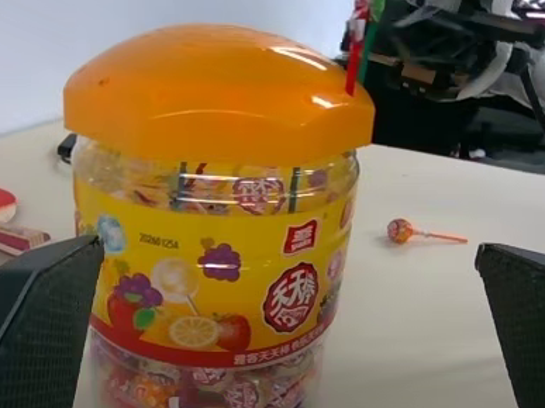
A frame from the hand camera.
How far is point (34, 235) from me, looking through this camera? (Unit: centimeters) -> I'd estimate 43.3cm.
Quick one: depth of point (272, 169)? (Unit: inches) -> Point (272, 169) sits about 8.4in away.
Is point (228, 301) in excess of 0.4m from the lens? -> No
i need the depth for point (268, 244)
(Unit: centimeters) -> I'd say 22.3cm.
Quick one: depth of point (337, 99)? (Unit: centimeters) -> Roughly 21.9cm from the viewpoint.
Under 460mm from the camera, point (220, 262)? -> Yes
